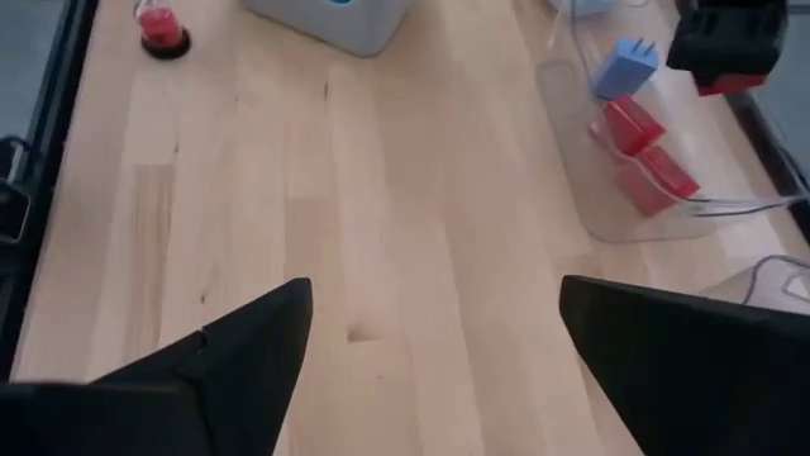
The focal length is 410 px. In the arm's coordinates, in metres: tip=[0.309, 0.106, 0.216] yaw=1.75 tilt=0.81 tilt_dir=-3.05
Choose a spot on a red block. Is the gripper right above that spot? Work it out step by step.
Red block: pixel (637, 131)
Spot straight below the gripper: (388, 379)
Offset right in the picture ≈ 0.234 m
Offset up in the picture ≈ 0.224 m
Picture right, in the arm's axes = (cos(yaw), sin(yaw)) = (cos(1.75), sin(1.75)) = (-0.178, 0.984)
Picture up, in the arm's axes = (-sin(yaw), cos(yaw)) = (-0.984, -0.178)
Move = offset right × picture right + offset up × picture up = 0.234 × (-0.178, 0.984) + 0.224 × (-0.984, -0.178) = (-0.262, 0.190) m
New position = tip + move = (0.309, 0.106) + (-0.262, 0.190) = (0.047, 0.296) m
Distance to move = √((-0.262)² + 0.190²) = 0.324 m
Lined up (within 0.02 m)? 0.324 ≥ 0.02, so no
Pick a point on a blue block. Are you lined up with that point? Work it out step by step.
Blue block: pixel (628, 67)
Spot straight below the gripper: (388, 379)
Offset right in the picture ≈ 0.241 m
Offset up in the picture ≈ 0.302 m
Picture right, in the arm's axes = (cos(yaw), sin(yaw)) = (cos(1.75), sin(1.75)) = (-0.178, 0.984)
Picture up, in the arm's axes = (-sin(yaw), cos(yaw)) = (-0.984, -0.178)
Move = offset right × picture right + offset up × picture up = 0.241 × (-0.178, 0.984) + 0.302 × (-0.984, -0.178) = (-0.340, 0.183) m
New position = tip + move = (0.309, 0.106) + (-0.340, 0.183) = (-0.031, 0.289) m
Distance to move = √((-0.340)² + 0.183²) = 0.386 m
Lined up (within 0.02 m)? 0.386 ≥ 0.02, so no
